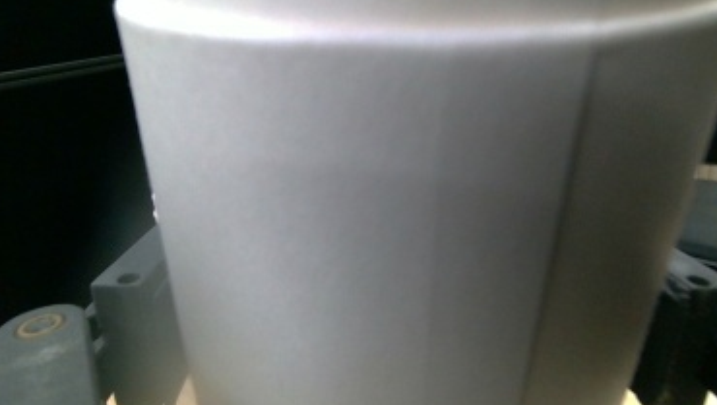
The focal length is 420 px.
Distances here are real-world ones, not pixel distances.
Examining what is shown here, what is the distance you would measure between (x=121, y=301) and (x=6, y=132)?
1.251 metres

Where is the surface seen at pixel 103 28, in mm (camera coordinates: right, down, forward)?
(-709, -485, 1137)

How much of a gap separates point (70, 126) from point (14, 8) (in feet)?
0.967

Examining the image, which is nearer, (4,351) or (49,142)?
(4,351)

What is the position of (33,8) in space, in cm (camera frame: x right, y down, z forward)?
(-79.7, -47.6, 99.8)

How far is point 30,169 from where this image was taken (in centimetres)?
103.9

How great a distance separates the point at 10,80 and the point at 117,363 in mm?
1258

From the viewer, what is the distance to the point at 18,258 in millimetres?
1039

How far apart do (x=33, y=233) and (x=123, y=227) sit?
0.223 m

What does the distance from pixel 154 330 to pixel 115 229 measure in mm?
1344

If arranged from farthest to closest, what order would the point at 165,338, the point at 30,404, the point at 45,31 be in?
1. the point at 45,31
2. the point at 165,338
3. the point at 30,404

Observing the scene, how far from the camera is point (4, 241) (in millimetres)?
1014

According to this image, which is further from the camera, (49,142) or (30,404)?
(49,142)

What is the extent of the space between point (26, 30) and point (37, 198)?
416 mm

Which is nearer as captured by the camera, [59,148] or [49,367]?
[49,367]

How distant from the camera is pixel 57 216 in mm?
1099

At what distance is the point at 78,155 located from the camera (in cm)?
112.5

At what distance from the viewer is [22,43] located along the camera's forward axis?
0.991m

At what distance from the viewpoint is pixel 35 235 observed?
106.4 cm

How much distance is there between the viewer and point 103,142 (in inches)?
46.13

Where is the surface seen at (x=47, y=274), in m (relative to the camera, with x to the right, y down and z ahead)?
(-0.826, 0.190, 1.092)

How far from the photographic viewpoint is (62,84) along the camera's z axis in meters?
1.076

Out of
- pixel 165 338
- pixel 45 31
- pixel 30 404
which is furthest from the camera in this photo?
pixel 45 31
